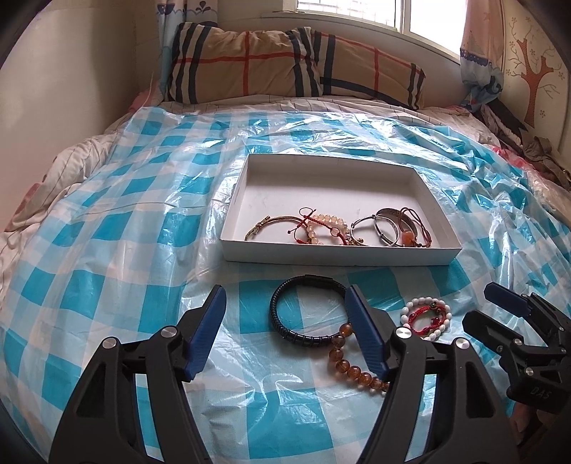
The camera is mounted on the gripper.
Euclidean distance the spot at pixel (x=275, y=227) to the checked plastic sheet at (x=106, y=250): 0.221 m
